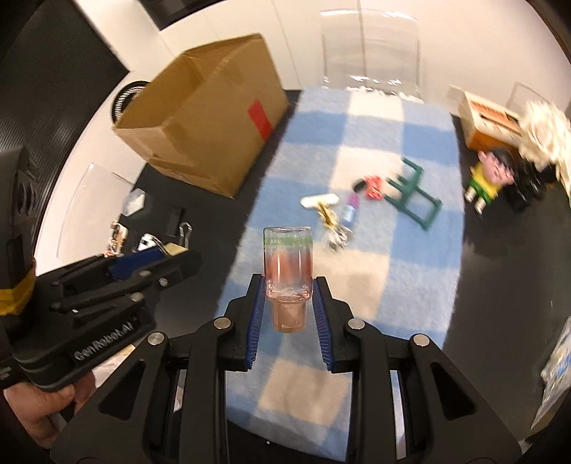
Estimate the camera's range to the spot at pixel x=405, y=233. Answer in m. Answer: 0.320 meters
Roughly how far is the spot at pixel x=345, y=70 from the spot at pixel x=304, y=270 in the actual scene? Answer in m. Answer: 1.061 meters
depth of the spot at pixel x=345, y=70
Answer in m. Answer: 0.811 meters
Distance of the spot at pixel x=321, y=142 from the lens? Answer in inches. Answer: 16.6 inches
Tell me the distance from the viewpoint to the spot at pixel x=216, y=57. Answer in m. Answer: 0.406 meters
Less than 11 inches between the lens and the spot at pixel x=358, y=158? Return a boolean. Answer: False
